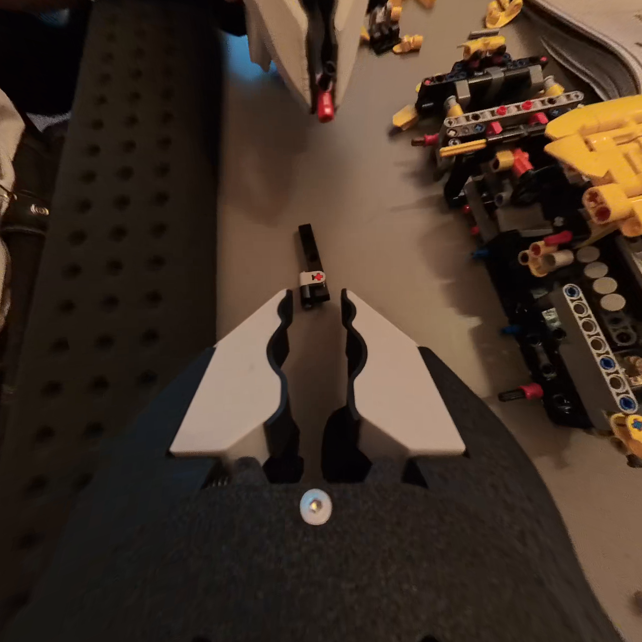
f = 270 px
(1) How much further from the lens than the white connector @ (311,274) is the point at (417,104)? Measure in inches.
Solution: 1.4 inches
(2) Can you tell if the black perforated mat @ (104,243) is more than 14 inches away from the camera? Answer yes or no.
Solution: no
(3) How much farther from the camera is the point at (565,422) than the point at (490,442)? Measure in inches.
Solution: 2.7 inches
